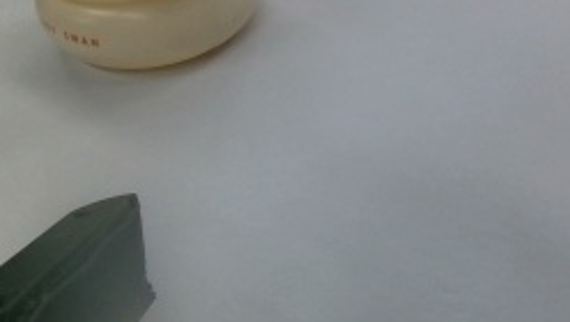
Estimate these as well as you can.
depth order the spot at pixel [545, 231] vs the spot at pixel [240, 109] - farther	The spot at pixel [240, 109]
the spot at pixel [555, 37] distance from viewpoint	0.219 meters
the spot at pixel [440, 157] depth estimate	0.175 meters
